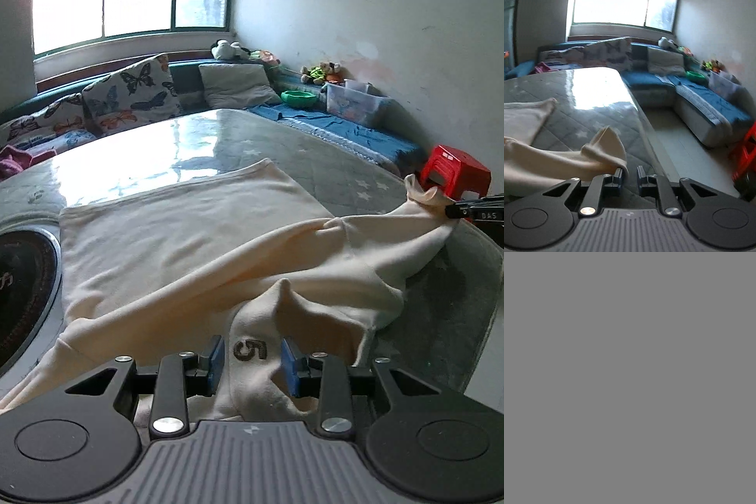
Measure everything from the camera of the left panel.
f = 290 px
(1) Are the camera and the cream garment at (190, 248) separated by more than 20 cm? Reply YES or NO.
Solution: YES.
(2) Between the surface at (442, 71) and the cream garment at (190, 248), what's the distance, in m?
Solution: Around 2.092 m.
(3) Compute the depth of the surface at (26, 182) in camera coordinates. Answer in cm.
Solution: Around 38.4 cm.
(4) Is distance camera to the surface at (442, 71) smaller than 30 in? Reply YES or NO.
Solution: NO.
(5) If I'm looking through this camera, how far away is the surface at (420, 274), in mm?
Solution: Around 259 mm.
